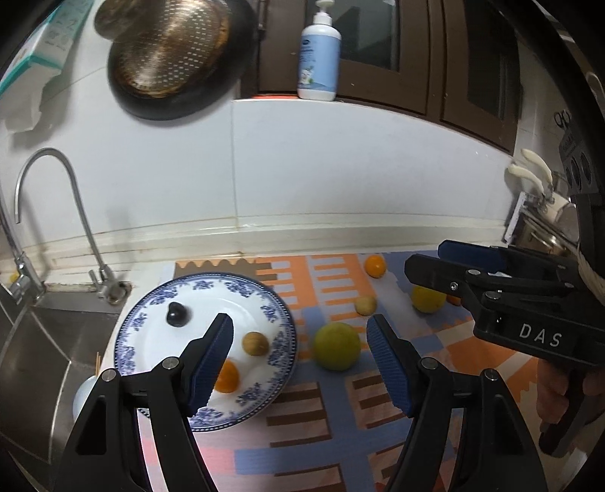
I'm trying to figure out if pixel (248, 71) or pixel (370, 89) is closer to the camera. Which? pixel (248, 71)
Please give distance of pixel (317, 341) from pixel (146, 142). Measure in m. 0.358
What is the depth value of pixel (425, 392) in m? 0.060
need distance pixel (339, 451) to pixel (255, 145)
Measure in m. 0.377
